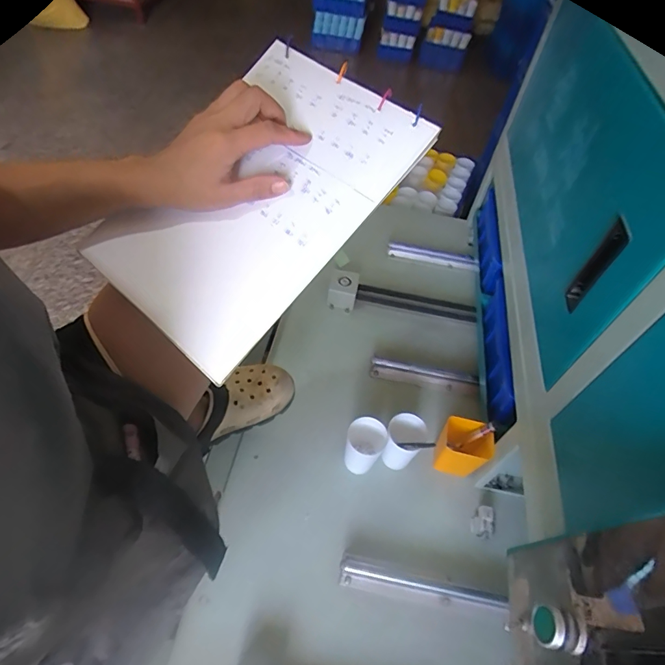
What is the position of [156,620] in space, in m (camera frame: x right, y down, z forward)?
(-0.156, 0.255, 0.376)

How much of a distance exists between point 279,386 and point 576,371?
0.40 meters

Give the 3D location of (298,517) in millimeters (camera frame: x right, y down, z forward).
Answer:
(-54, 295, 680)

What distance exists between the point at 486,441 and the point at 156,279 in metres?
0.55

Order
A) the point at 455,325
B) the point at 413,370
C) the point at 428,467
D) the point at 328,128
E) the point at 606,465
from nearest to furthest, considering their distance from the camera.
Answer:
the point at 328,128, the point at 606,465, the point at 428,467, the point at 413,370, the point at 455,325

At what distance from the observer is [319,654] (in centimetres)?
58.1

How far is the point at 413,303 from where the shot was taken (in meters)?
0.94

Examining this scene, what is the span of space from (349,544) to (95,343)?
0.47 m

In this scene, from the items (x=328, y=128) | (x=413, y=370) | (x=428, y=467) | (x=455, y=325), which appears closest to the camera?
(x=328, y=128)

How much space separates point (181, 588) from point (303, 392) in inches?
18.06

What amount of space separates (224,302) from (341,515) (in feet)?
1.55

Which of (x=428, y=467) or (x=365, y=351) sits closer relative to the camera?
(x=428, y=467)

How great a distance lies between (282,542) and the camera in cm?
65.6

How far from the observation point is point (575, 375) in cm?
51.2

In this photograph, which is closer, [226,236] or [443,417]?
[226,236]

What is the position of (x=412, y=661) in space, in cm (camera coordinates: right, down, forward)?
(10.9, 44.7, 57.9)

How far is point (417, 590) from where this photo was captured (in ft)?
2.02

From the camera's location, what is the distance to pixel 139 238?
38.7 centimetres

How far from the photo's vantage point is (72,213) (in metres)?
0.37

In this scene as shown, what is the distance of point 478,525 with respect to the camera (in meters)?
0.68

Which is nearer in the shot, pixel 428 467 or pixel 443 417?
pixel 428 467

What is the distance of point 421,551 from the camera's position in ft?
2.16

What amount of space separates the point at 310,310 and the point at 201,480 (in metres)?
0.53
